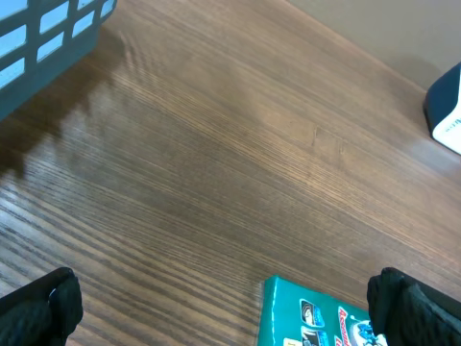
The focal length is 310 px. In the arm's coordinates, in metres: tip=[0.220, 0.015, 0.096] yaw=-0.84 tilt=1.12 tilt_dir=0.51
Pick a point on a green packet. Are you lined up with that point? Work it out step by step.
Green packet: at (308, 318)
Going straight down, the gripper lands at: (149, 334)
Error right in the picture ≈ 0.099 m
Error up in the picture ≈ 0.013 m
Picture right, in the arm's axes = (cos(yaw), sin(yaw)) = (cos(-0.84), sin(-0.84)) = (0.667, -0.745)
Picture up, in the arm's axes = (-sin(yaw), cos(yaw)) = (0.745, 0.667)
Move = error right * picture right + error up * picture up = 0.099 * (0.667, -0.745) + 0.013 * (0.745, 0.667) = (0.076, -0.065) m
Goal = tip + move = (0.220, 0.015) + (0.076, -0.065) = (0.296, -0.050) m
Distance to move = sqrt(0.076^2 + (-0.065)^2) = 0.100 m
Lined up (within 0.02 m)? 0.100 >= 0.02, so no
